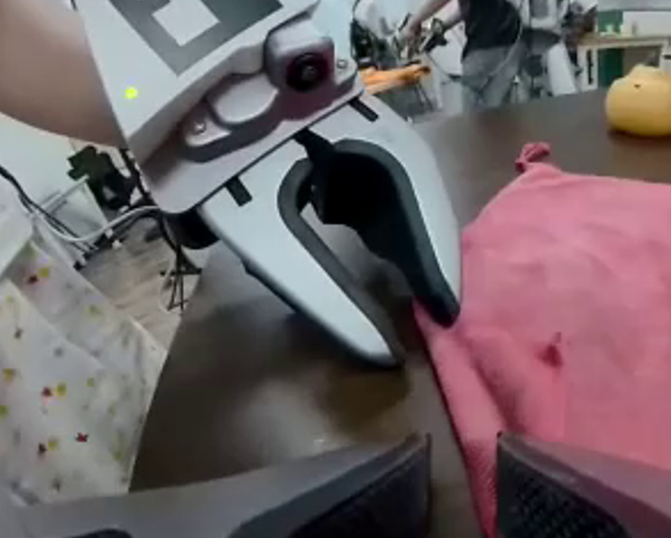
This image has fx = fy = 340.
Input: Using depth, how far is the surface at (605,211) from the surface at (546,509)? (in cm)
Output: approx. 20.2 cm
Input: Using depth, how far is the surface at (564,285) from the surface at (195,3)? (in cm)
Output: approx. 19.9 cm
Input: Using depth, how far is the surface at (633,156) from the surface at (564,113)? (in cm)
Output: approx. 20.0 cm
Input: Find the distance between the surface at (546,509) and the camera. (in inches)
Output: approx. 2.7 in
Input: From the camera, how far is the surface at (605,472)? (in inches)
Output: approx. 2.3 in
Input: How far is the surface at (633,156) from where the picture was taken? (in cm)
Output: approx. 23.1 cm
